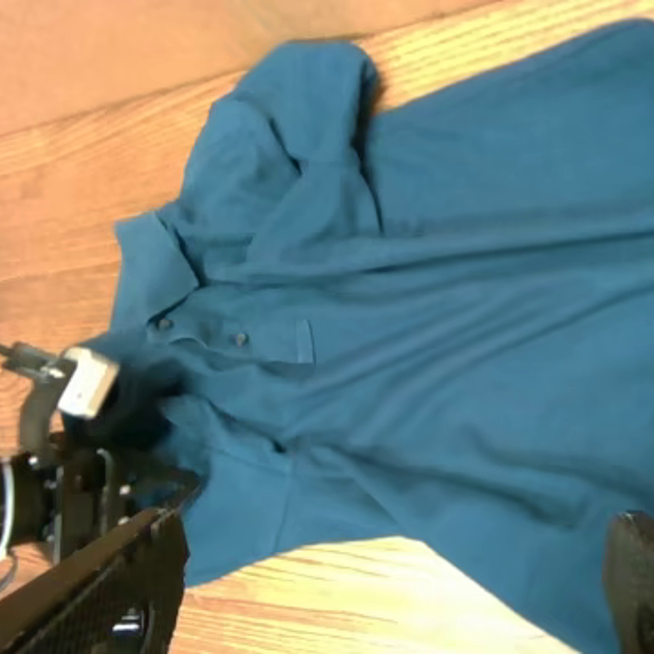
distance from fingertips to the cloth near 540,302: 32.2cm
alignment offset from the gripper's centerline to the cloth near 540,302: right: 9.7cm / down: 8.0cm
